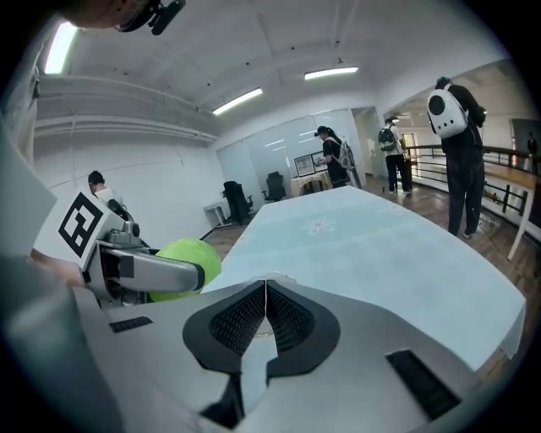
What distance separates the point at (268, 183) from the camera?
A: 0.63 meters B: 2.01 meters C: 1.13 meters D: 3.59 meters
-> D
Camera-to-point at (237, 111) range?
A: 1.71 meters B: 3.20 meters
-> B
How far away from the viewer does the point at (272, 178) sit?
A: 6.81 meters B: 3.54 meters C: 1.84 meters
-> B
